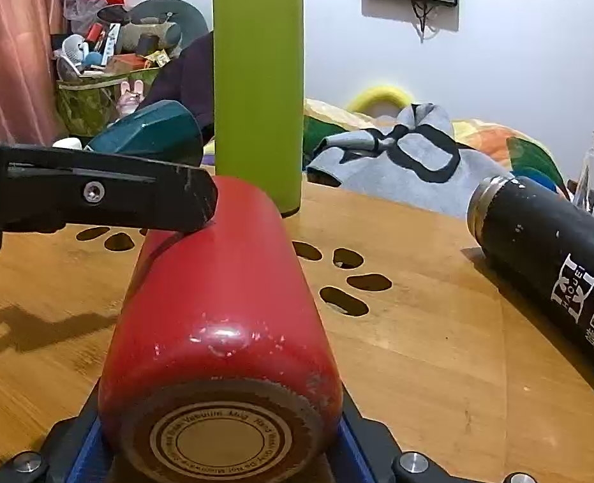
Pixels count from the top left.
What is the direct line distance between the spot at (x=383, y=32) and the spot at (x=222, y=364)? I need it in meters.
1.79
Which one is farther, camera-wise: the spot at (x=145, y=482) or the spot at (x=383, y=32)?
spot at (x=383, y=32)
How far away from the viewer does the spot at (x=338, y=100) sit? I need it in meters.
1.75
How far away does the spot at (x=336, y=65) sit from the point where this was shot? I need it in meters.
1.67
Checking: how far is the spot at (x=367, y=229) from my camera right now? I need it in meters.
0.28
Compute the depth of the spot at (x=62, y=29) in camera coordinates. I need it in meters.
1.65
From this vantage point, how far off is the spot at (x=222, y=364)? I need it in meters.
0.07
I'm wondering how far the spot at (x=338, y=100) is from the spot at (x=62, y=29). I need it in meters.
1.51
